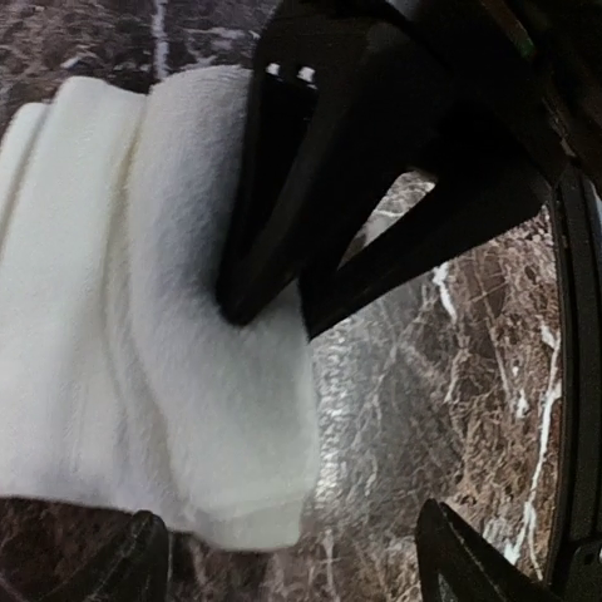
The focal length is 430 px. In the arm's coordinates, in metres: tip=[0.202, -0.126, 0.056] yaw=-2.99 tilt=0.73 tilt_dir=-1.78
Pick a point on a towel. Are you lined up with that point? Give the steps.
Towel: pixel (108, 389)
Going straight down, the gripper lands at: (253, 498)
Error right in the picture: about -0.046 m
Error up in the picture: about 0.035 m
Picture right, in the arm's axes = (cos(yaw), sin(yaw)) = (cos(-2.99), sin(-2.99)) = (-0.989, -0.151)
Picture up, in the arm's axes = (-sin(yaw), cos(yaw)) = (0.151, -0.989)
Move = error right * picture right + error up * picture up = -0.046 * (-0.989, -0.151) + 0.035 * (0.151, -0.989) = (0.051, -0.028) m
New position = tip + move = (0.202, -0.126) + (0.051, -0.028) = (0.253, -0.154) m
Length of the move = sqrt(0.051^2 + (-0.028)^2) = 0.058 m
Lined up (within 0.02 m)? 0.058 >= 0.02, so no
